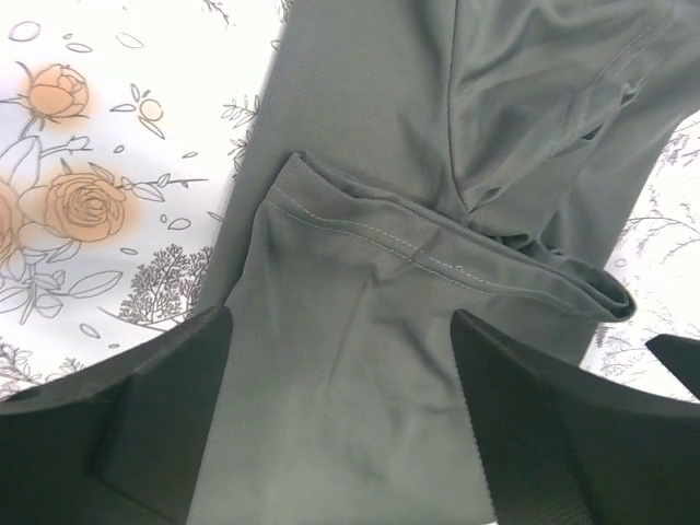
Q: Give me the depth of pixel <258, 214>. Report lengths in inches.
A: approx. 6.9in
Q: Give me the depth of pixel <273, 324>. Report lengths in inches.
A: approx. 7.9in
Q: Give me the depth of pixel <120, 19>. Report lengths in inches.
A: approx. 5.7in
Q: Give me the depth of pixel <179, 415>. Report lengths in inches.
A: approx. 4.2in
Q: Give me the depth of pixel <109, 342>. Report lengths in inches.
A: approx. 7.0in
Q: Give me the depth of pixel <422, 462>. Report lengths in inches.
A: approx. 9.6in
